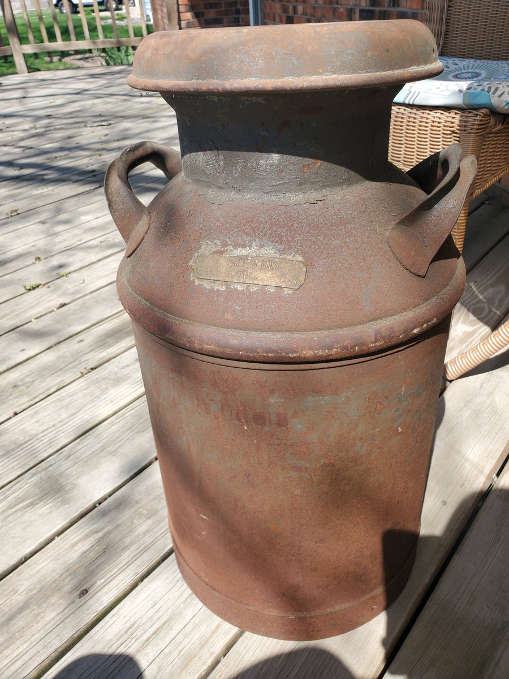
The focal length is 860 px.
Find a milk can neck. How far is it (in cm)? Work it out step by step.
Pixel: (283, 140)
Edges: (181, 142), (387, 136)
Apparent size = √((387 - 181)² + (142 - 136)²) = 206 px
Actual size ≈ 18.8 cm
Distance from the camera = focal length × actual size / apparent size = 860 × 18.8 / 206 = 78.5 cm
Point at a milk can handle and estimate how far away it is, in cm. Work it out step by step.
Pixel: (433, 207)
Edges: (406, 267), (460, 148)
Apparent size = √((460 - 406)² + (267 - 148)²) = 131 px
Actual size ≈ 11.9 cm
Distance from the camera = focal length × actual size / apparent size = 860 × 11.9 / 131 = 78.1 cm
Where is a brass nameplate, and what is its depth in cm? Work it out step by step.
Pixel: (251, 269)
Edges: (194, 265), (305, 274)
Apparent size = √((305 - 194)² + (274 - 265)²) = 111 px
Actual size ≈ 10.0 cm
Distance from the camera = focal length × actual size / apparent size = 860 × 10.0 / 111 = 77.5 cm
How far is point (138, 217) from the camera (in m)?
0.88
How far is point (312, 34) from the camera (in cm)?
71.7
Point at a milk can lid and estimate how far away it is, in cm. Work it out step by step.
Pixel: (288, 57)
Edges: (133, 65), (434, 51)
Apparent size = √((434 - 133)² + (65 - 51)²) = 301 px
Actual size ≈ 25.3 cm
Distance from the camera = focal length × actual size / apparent size = 860 × 25.3 / 301 = 72.3 cm
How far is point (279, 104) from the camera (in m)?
0.75
